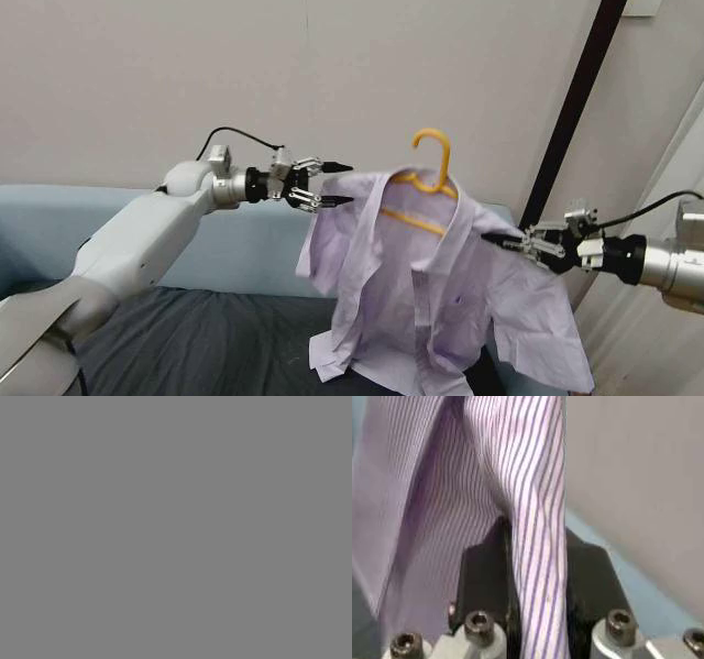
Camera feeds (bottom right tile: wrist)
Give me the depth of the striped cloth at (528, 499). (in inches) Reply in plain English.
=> From the lens, the striped cloth at (528, 499) is about 4.6 in away.
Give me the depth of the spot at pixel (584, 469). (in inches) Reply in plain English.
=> From the lens, the spot at pixel (584, 469) is about 31.5 in away.
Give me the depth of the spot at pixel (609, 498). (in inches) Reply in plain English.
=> From the lens, the spot at pixel (609, 498) is about 30.3 in away.
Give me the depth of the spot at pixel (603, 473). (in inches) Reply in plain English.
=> From the lens, the spot at pixel (603, 473) is about 30.3 in away.
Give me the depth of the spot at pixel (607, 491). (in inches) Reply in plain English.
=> From the lens, the spot at pixel (607, 491) is about 30.3 in away.
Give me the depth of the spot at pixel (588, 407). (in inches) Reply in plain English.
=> From the lens, the spot at pixel (588, 407) is about 30.1 in away.
